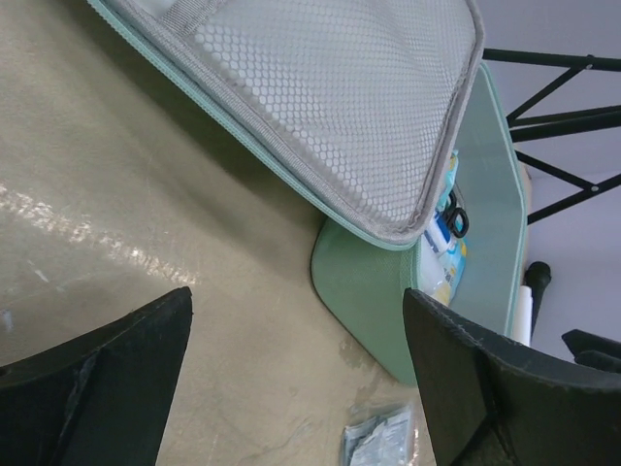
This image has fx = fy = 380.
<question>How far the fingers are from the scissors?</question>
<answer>31.6 cm, roughly.</answer>
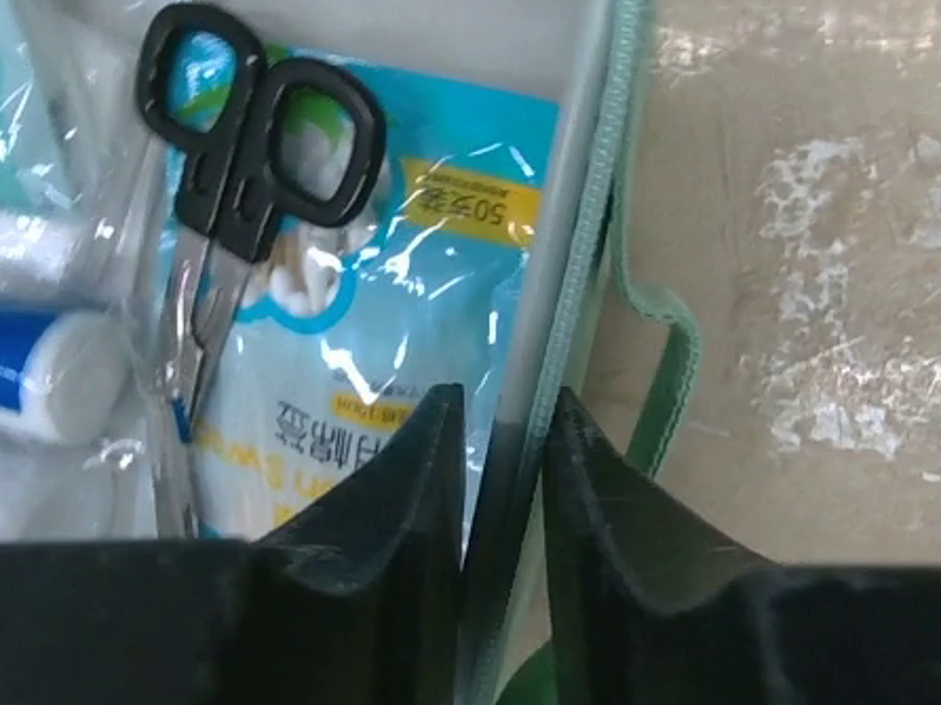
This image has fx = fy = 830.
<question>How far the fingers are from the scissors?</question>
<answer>7.4 cm, roughly.</answer>
